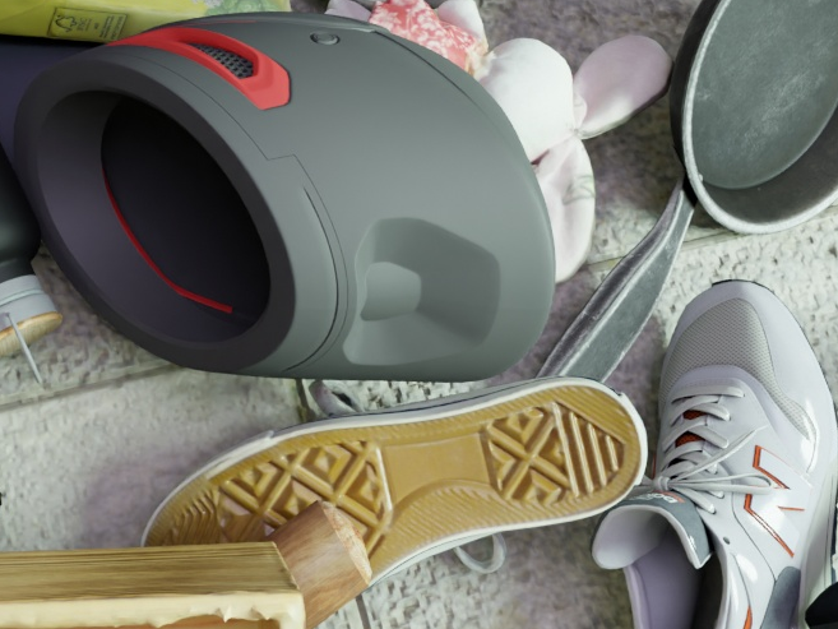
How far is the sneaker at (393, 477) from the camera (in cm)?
56.2
